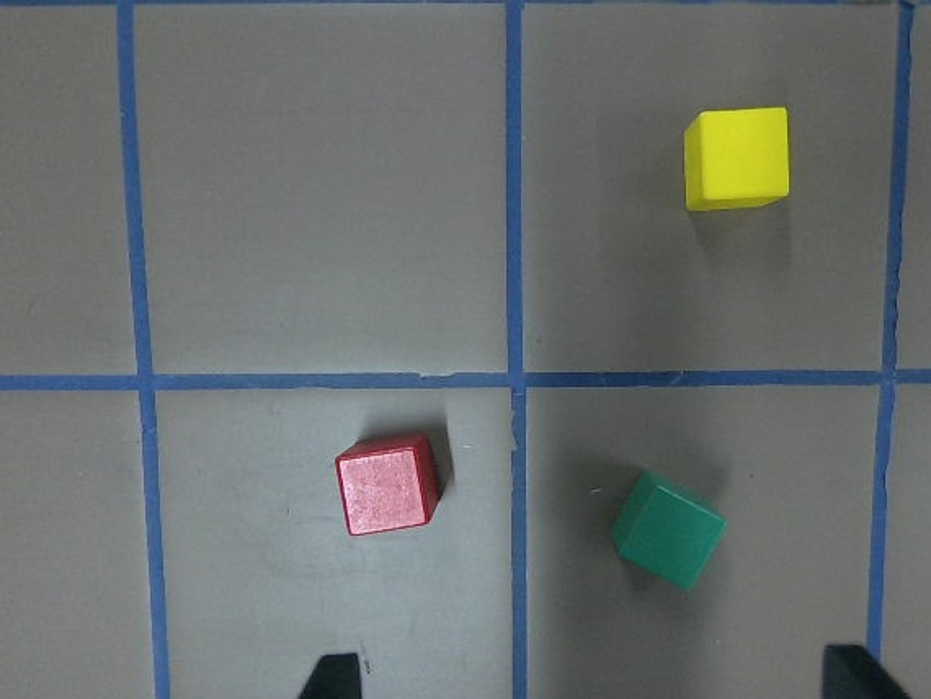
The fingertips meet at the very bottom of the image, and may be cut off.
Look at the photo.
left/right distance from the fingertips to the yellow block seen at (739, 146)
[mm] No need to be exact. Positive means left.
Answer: -105
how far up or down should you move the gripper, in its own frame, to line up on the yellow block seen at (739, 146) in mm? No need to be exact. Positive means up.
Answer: 167
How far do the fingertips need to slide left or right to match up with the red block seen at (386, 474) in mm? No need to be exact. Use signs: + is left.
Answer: 98
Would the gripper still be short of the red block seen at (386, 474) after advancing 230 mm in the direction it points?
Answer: Yes.
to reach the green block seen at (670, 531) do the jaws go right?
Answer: Yes.
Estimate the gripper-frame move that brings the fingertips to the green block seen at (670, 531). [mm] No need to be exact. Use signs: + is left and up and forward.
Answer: -71, -57, 287
